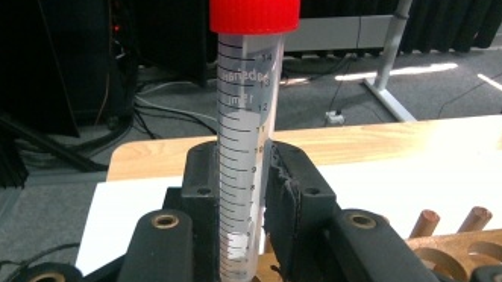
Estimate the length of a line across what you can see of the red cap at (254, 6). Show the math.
Physical size ≈ 1.9 cm
Endpoints: (210, 6), (299, 6)
Apparent size = 299 - 210 = 89 px
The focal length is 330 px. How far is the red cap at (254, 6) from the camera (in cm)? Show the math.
Distance = focal length * physical size / apparent size = 330 * 1.9 / 89 = 7.0 cm
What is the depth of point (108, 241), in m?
0.267
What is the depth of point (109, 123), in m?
1.515
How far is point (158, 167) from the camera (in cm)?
37.0
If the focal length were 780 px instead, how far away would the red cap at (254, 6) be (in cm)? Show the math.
Distance = focal length * physical size / apparent size = 780 * 1.9 / 89 = 16.7 cm
